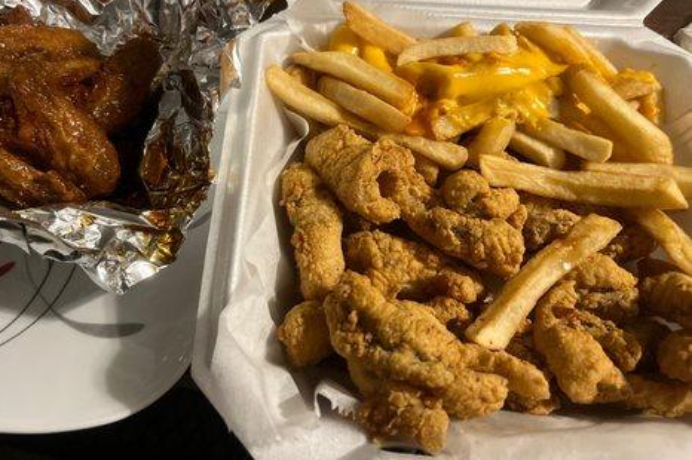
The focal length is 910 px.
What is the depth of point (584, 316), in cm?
36.4
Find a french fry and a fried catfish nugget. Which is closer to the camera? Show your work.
French fry: at (585, 186), depth ≈ 39.0 cm
Fried catfish nugget: at (422, 352), depth ≈ 33.2 cm
Comparison: 33.2 < 39.0
Closer: fried catfish nugget
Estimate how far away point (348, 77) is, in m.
0.416
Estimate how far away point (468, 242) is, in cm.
36.5
